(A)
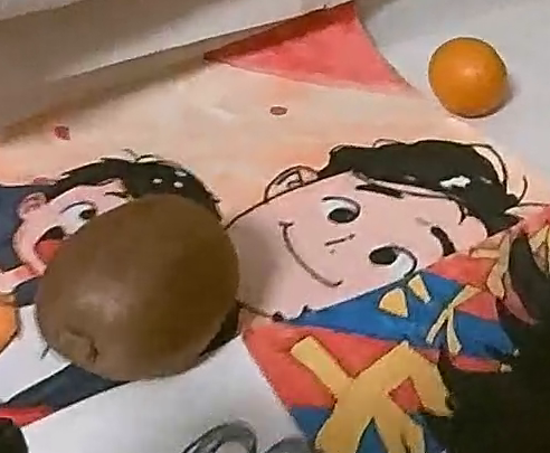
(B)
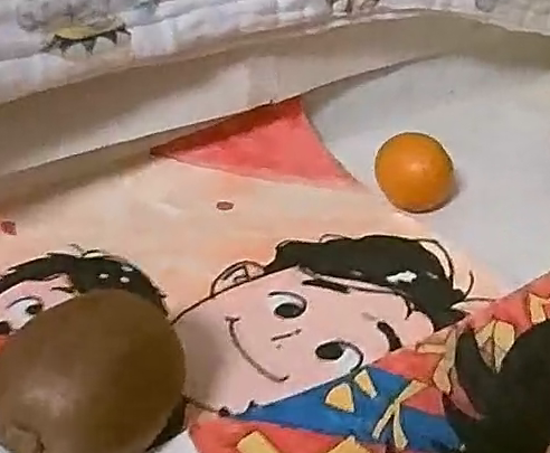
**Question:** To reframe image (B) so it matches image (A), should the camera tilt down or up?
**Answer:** down

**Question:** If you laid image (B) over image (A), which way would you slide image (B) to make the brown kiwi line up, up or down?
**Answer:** up

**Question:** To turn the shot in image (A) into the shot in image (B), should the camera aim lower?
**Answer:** no

